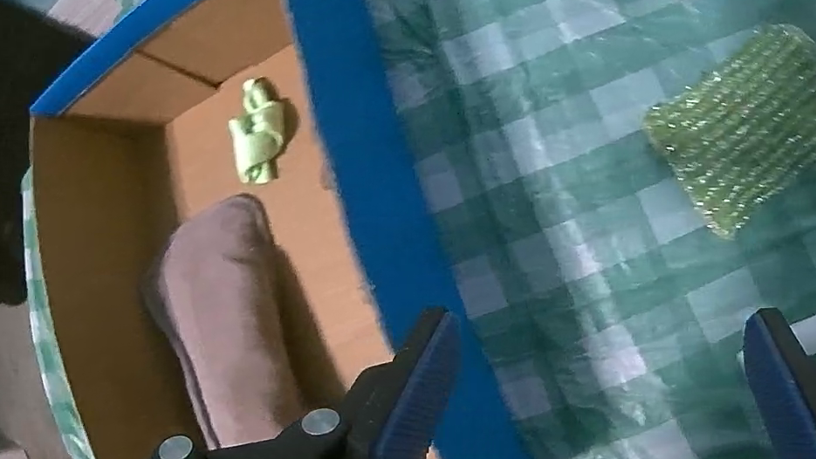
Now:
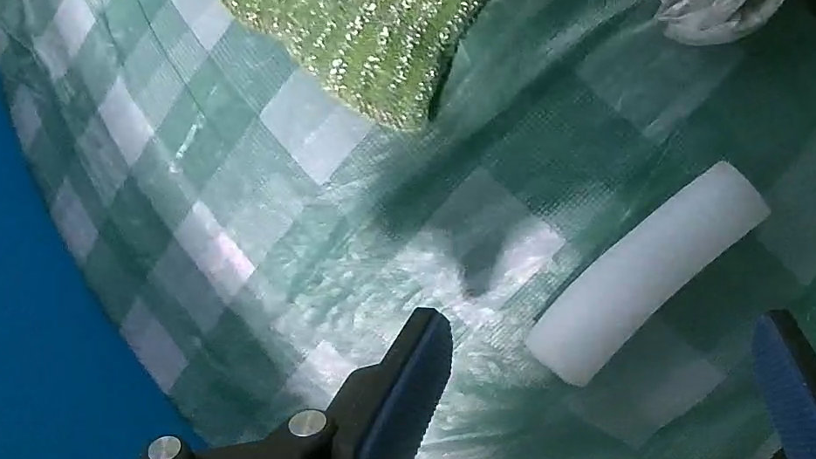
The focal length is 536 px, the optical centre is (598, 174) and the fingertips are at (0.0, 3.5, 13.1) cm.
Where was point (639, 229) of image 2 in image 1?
[803, 321]
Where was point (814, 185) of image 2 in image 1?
out of view
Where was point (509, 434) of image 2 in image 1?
[699, 403]
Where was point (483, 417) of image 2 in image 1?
[689, 390]
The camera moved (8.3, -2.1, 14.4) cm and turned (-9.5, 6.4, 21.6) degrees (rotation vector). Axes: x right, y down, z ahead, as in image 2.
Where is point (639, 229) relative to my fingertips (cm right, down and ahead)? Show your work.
Same point in image 1: (803, 321)
Lens distortion: too large to triangulate
Depth: about 13.5 cm
Right of the camera = (x - centre x) * depth / focal length = (639 - 598) * 13.5 / 536 = 1.0 cm
Down from the camera = (y - centre y) * depth / focal length = (229 - 174) * 13.5 / 536 = 1.4 cm
From the fingertips = (right, down, depth) - fingertips = (1.0, 1.4, 13.5) - (0.0, 3.5, 13.1) = (1.0, -2.1, 0.4) cm
Between the fingers? no
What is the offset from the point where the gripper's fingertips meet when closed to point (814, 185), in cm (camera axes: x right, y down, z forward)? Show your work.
Same point in image 1: out of view, so can't triangulate
Depth: about 14.5 cm
Right of the camera: about 6.2 cm
Down from the camera: about 0.3 cm
From the fingertips = (right, down, depth) - fingertips = (6.2, 0.3, 14.5) - (0.0, 3.5, 13.1) = (6.2, -3.2, 1.4) cm
Between the fingers? no
